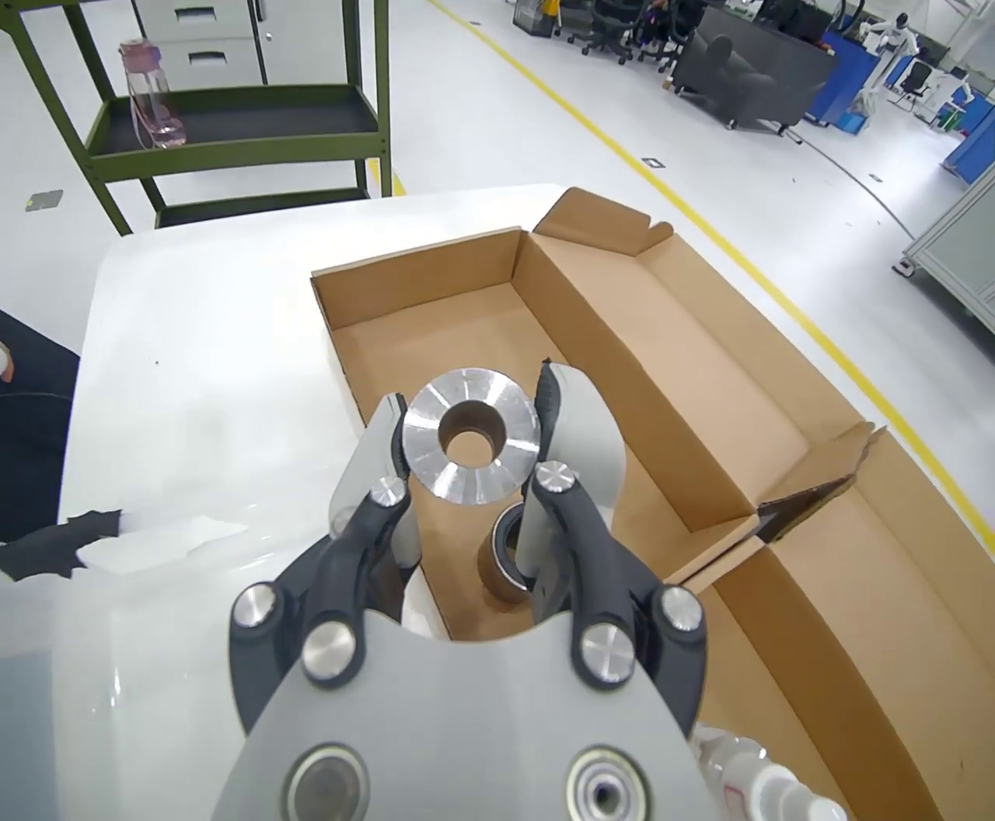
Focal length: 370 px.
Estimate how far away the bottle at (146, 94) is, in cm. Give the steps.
True size ≈ 9.1 cm
Endpoints: (130, 100), (168, 88)
Size in pixels = √((168 − 130)² + (100 − 88)²) = 40 px
Depth = focal length × true size / size in pixels = 370 × 9.1 / 40 = 84.2 cm
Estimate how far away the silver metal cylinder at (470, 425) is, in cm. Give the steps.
True size ≈ 4.0 cm
Endpoints: (470, 368), (470, 504)
Size in pixels = 504 − 368 = 136 px
Depth = focal length × true size / size in pixels = 370 × 4.0 / 136 = 10.9 cm
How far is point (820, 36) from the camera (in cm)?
225.0
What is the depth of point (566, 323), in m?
0.357
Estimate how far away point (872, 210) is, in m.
2.192
